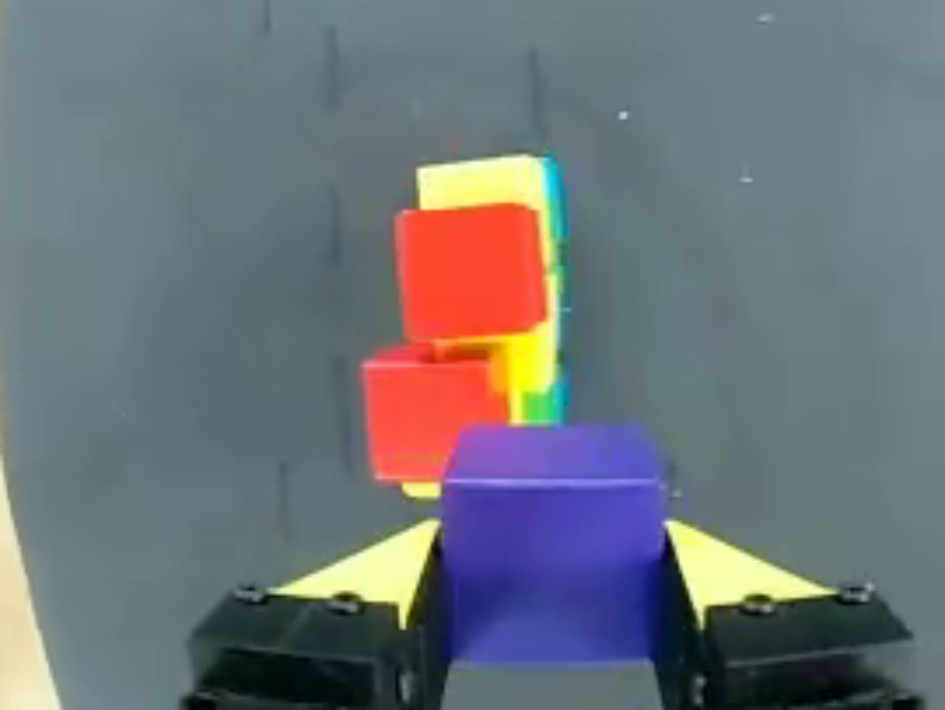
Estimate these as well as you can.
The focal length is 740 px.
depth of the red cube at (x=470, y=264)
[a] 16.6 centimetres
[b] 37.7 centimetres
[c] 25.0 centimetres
a

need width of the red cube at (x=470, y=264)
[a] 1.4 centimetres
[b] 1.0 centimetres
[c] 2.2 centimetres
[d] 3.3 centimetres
d

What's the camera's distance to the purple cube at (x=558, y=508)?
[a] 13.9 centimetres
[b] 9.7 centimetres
b

